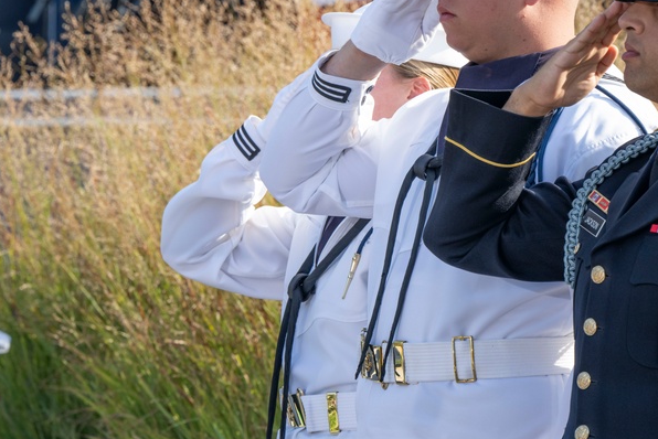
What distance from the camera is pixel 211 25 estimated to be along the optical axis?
36.4ft

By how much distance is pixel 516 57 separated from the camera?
5652mm

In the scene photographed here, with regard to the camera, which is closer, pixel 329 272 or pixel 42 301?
pixel 329 272

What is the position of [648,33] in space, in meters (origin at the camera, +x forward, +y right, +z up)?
(4.55, 0.45, 0.26)

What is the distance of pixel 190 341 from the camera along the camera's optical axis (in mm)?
9467

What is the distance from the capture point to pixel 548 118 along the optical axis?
5.09m

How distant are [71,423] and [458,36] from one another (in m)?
4.95

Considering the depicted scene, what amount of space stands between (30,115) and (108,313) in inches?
83.3

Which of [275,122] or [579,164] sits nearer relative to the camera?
[579,164]

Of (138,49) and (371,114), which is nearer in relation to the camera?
(371,114)

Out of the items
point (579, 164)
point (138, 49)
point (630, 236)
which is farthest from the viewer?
point (138, 49)

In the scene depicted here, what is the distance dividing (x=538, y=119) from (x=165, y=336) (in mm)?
4655

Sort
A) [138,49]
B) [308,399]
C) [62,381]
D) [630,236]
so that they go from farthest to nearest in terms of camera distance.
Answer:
[138,49], [62,381], [308,399], [630,236]

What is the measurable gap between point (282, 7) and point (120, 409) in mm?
2130

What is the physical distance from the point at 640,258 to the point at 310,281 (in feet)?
7.29

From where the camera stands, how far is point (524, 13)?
567cm

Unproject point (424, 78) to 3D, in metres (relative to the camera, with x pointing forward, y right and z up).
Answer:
(6.76, 0.20, 0.29)

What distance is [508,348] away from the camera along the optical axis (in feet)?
17.9

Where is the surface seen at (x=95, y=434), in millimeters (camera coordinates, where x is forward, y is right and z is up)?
(10375, -745, -685)

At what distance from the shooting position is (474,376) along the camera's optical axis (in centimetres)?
541

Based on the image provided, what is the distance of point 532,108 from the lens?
5.01m

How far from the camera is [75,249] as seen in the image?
1058cm

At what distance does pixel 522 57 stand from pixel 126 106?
19.3 feet
